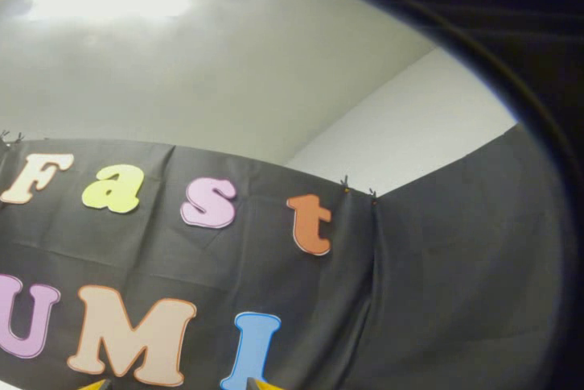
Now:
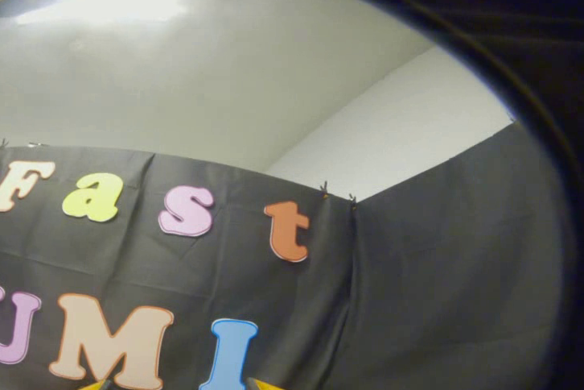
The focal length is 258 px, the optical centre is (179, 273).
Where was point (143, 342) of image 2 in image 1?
[165, 336]
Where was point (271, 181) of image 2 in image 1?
[292, 174]
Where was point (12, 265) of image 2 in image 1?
[30, 257]
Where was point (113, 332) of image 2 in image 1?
[134, 325]
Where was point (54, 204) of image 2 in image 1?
[73, 195]
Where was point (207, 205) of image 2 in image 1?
[230, 196]
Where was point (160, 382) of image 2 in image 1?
[181, 377]
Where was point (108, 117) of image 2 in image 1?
[124, 111]
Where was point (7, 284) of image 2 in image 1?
[25, 276]
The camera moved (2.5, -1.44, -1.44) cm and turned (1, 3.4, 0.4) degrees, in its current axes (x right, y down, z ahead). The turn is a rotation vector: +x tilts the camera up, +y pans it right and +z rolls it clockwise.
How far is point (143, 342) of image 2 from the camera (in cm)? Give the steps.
Same point in image 1: (165, 336)
Lens distortion: too large to triangulate
Estimated depth: about 76.5 cm
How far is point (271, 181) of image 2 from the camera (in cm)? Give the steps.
Same point in image 1: (292, 174)
Lens distortion: too large to triangulate
Estimated depth: about 102.6 cm
